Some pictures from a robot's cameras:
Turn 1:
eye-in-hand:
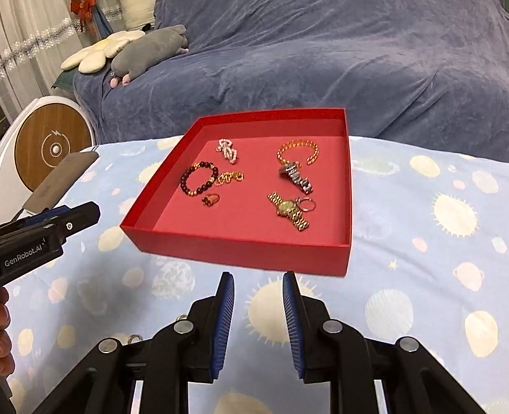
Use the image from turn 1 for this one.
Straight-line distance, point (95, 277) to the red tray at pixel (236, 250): 201mm.
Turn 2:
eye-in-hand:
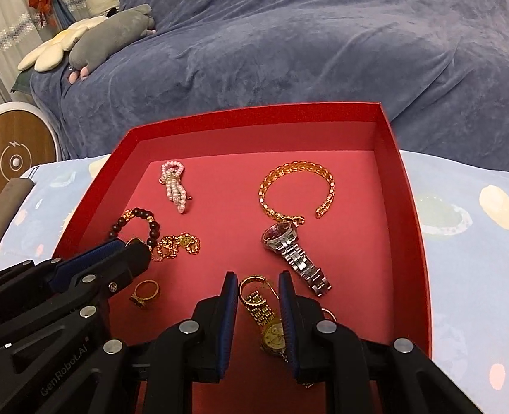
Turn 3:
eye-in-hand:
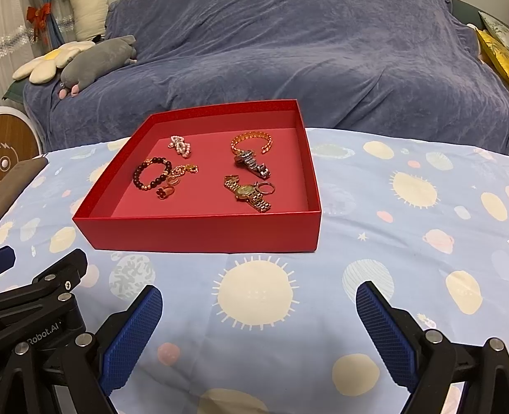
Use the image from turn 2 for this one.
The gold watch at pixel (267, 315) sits 140mm from the camera.
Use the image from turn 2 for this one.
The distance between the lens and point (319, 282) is 139mm.
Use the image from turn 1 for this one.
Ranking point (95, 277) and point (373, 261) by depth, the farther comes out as point (95, 277).
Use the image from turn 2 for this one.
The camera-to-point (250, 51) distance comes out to 544mm.
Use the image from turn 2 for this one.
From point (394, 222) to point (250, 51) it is 570mm.
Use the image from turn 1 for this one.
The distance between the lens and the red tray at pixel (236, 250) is 225mm.
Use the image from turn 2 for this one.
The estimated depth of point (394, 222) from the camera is 143mm.
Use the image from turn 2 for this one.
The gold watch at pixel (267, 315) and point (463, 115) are 658mm apart.
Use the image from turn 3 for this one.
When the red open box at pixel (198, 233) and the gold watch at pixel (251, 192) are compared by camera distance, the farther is the gold watch.
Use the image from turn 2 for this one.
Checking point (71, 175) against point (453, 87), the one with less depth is point (71, 175).
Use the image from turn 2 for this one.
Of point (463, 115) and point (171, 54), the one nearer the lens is point (463, 115).
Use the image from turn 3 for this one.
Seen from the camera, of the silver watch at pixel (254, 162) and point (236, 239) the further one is the silver watch at pixel (254, 162).
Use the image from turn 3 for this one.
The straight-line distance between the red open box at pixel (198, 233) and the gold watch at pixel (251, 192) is 83mm.
